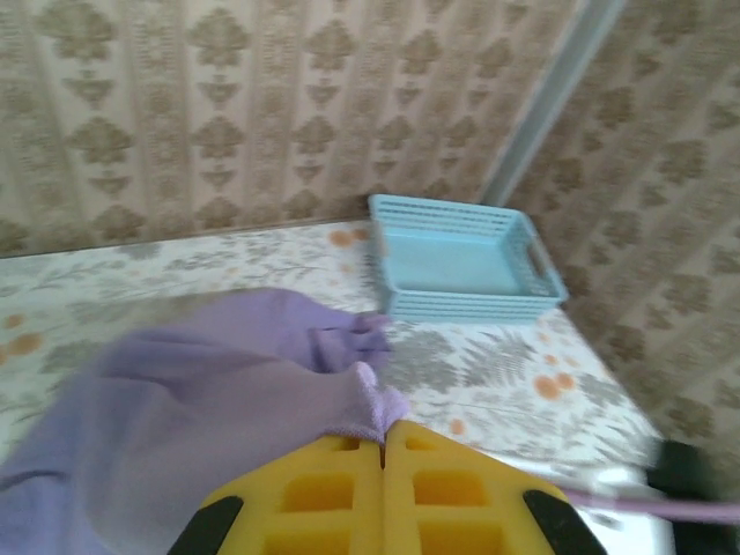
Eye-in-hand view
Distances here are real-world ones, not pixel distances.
1. Say how far the point at [400, 112] is from the point at [146, 250].
around 442 mm
2. Estimate the camera's range to the point at [571, 368].
around 722 mm
3. Quick one: depth of the point at [656, 224]?
around 687 mm
4. Depth of the point at [29, 82] from the viewer?
around 475 mm
